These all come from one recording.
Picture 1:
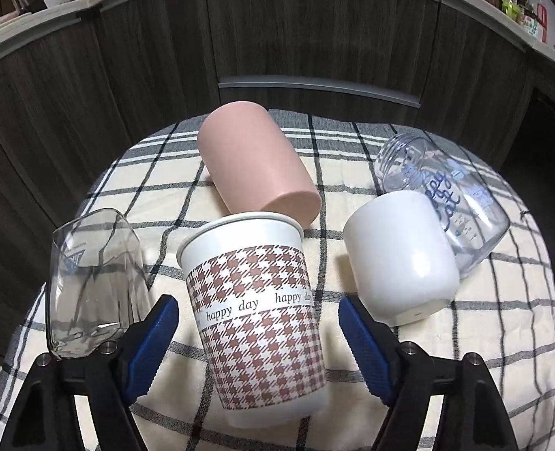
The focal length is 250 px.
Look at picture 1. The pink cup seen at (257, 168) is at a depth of 16.0 centimeters.
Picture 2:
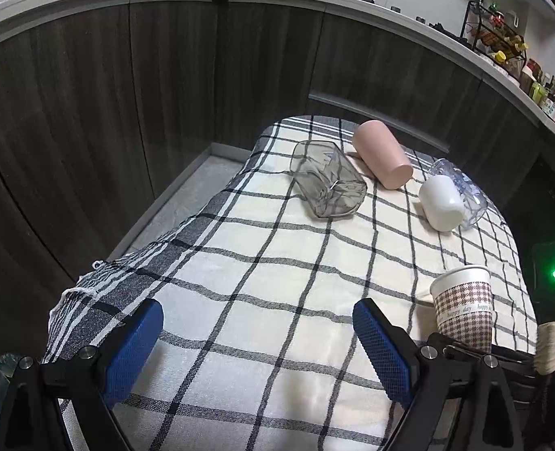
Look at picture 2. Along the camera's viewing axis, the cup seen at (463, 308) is 17.8 centimeters out.
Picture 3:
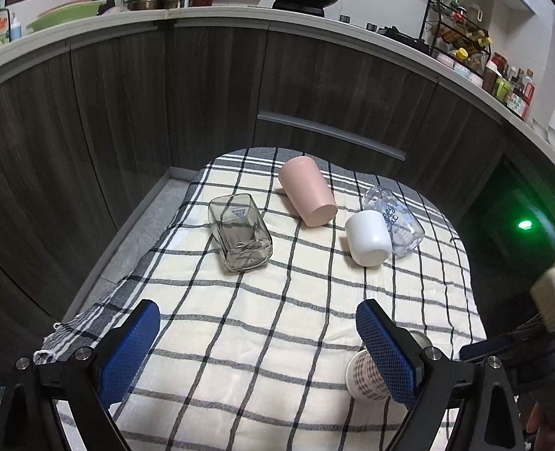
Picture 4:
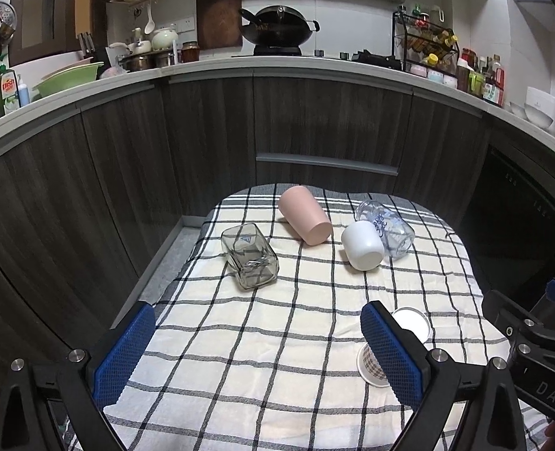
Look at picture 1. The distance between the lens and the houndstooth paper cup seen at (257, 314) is 9.6 centimeters.
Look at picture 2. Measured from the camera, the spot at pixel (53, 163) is 33.7 centimeters away.
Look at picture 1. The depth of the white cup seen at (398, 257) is 11.9 centimeters.
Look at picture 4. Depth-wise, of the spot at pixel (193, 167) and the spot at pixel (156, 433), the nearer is the spot at pixel (156, 433).
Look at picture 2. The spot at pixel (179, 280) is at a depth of 19.1 centimeters.
